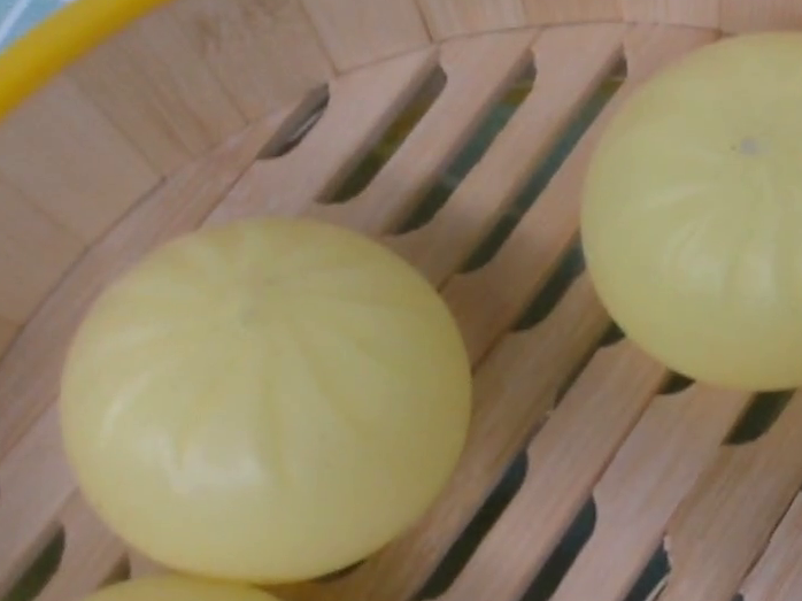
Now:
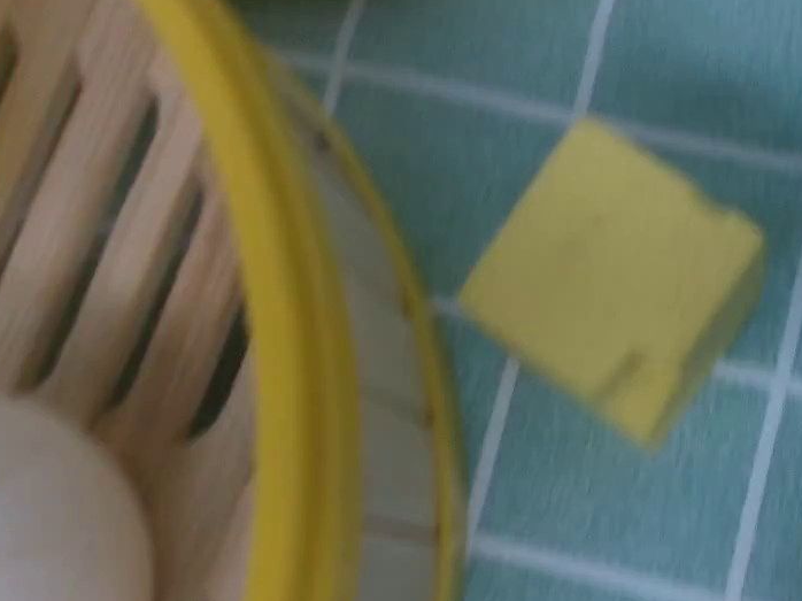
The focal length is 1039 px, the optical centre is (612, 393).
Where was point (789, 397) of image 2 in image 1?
out of view
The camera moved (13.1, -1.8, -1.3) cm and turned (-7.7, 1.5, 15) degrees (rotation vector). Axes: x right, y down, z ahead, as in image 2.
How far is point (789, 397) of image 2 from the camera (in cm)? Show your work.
Same point in image 1: out of view, so can't triangulate
Depth by eye ~ 18.7 cm
